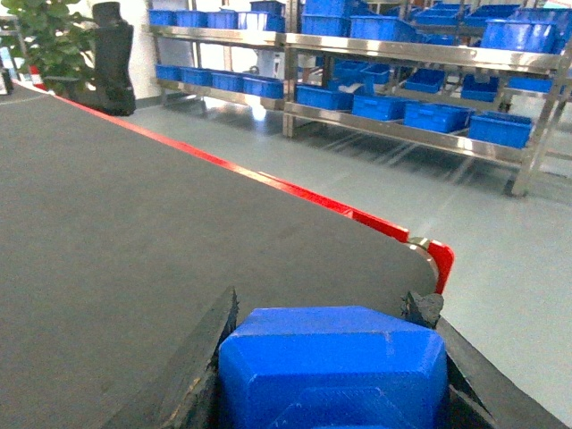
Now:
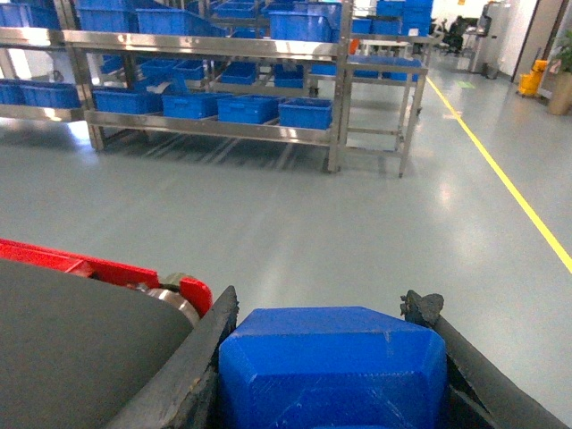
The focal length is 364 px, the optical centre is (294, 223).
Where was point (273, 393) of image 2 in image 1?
on the gripper
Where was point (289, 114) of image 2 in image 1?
[481, 127]
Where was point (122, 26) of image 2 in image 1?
[336, 30]
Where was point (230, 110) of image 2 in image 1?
[417, 116]
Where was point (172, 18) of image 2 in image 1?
[383, 24]
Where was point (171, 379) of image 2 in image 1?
on the gripper
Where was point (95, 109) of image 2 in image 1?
[294, 101]
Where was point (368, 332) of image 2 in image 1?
on the gripper
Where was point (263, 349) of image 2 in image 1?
on the gripper
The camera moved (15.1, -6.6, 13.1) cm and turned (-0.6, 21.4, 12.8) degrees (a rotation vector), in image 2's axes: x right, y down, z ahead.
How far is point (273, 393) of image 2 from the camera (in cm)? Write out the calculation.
Same point in image 1: it moves with the camera, so can't triangulate
Estimated depth ≈ 6.1 cm
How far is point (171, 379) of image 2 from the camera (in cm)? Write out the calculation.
Same point in image 1: it moves with the camera, so can't triangulate
Estimated depth ≈ 6.5 cm
